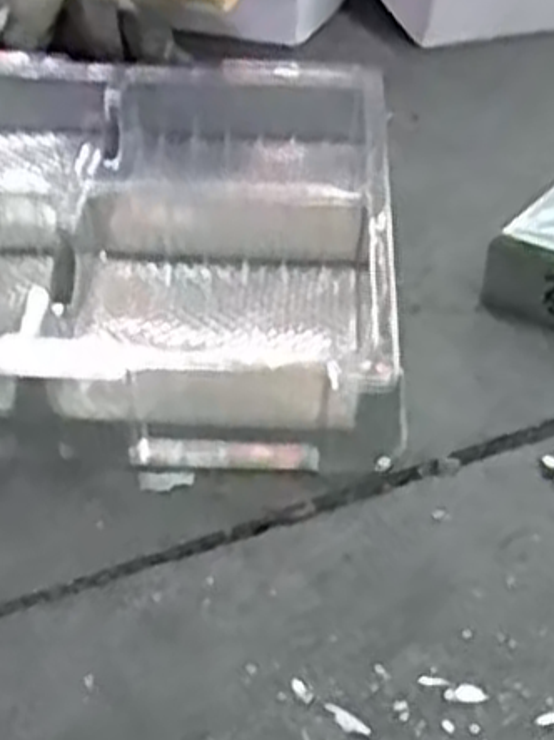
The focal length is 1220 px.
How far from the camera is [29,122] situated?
0.767 m

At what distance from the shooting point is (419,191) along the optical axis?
71.0 cm

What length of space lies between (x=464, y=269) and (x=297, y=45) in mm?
314

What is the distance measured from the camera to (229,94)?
0.750m

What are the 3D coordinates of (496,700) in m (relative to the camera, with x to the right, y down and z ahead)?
(0.075, 0.114, 0.416)

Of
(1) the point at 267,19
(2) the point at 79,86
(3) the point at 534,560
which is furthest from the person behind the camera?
(1) the point at 267,19

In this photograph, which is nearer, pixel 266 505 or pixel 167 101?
pixel 266 505

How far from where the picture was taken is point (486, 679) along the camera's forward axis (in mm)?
425

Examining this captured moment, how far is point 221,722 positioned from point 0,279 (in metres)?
0.324

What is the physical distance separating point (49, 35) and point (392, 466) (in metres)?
0.478

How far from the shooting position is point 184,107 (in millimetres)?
750

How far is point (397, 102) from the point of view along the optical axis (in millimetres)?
795

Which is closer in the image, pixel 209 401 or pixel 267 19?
pixel 209 401

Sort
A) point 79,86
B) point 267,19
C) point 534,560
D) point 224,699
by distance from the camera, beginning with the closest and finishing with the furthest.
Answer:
point 224,699, point 534,560, point 79,86, point 267,19

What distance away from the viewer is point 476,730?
15.89 inches

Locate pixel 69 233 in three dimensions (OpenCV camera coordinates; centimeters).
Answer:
(-10.0, -6.5, 59.1)

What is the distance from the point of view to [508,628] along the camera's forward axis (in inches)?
17.45

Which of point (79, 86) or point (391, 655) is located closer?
point (391, 655)

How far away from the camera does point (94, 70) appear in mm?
736

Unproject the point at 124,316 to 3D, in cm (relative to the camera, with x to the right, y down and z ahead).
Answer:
(-7.6, -2.6, 60.8)

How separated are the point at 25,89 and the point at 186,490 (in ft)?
1.178

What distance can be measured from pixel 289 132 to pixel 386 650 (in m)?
0.398

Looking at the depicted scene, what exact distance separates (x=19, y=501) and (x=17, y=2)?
1.520ft
